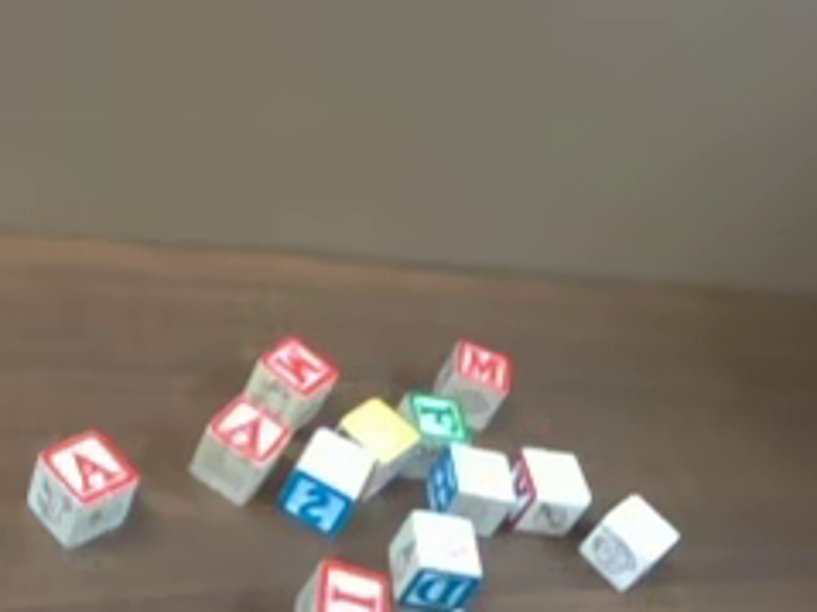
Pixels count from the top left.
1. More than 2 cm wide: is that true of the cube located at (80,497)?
yes
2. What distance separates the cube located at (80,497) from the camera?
About 0.433 m.
